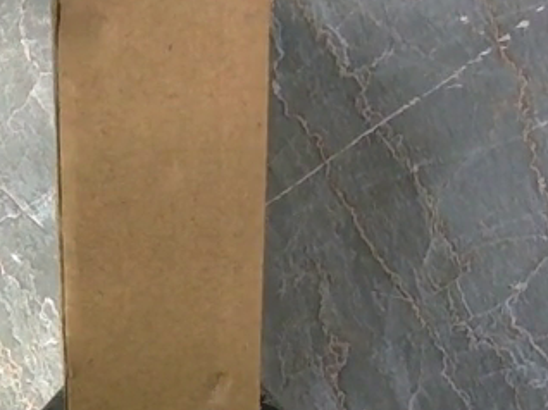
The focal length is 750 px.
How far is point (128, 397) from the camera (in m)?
0.094
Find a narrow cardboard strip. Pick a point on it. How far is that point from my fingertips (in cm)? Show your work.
Where the fingertips would meet: at (164, 387), depth ≈ 15.0 cm
Narrow cardboard strip: at (162, 4), depth ≈ 8.2 cm
Forward = object depth - fingertip depth = 8.2 - 15.0 = -6.8 cm
Right of the fingertips ≈ 0.1 cm
Down from the fingertips ≈ -5.0 cm
Total distance = √(forward² + right² + down²) = √((-6.8)² + 0.1² + (-5.0)²) = 8.4 cm
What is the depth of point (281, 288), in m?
0.190
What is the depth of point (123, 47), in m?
0.083
